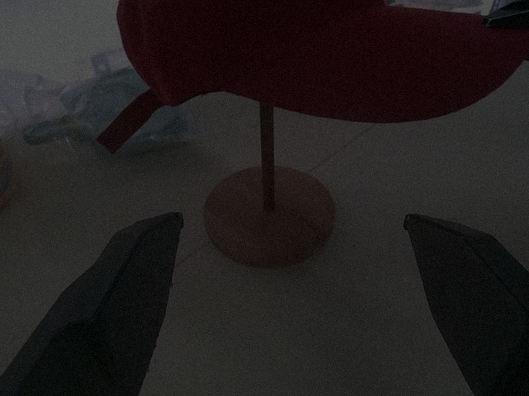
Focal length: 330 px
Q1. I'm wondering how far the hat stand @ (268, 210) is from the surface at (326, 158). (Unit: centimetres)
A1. approximately 12.2 cm

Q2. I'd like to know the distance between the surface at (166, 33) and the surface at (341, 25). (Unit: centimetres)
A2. approximately 8.3 cm

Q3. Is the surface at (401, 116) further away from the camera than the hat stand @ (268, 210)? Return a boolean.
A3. false

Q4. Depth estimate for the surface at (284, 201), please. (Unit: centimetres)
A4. approximately 34.1 cm

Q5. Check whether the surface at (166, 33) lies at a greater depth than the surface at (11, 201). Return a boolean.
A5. false

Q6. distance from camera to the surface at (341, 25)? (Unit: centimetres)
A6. approximately 14.4 cm

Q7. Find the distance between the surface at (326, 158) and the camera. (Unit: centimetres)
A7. approximately 40.6 cm

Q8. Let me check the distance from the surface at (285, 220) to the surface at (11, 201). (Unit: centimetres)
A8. approximately 31.3 cm

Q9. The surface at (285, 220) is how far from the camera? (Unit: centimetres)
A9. approximately 32.2 cm

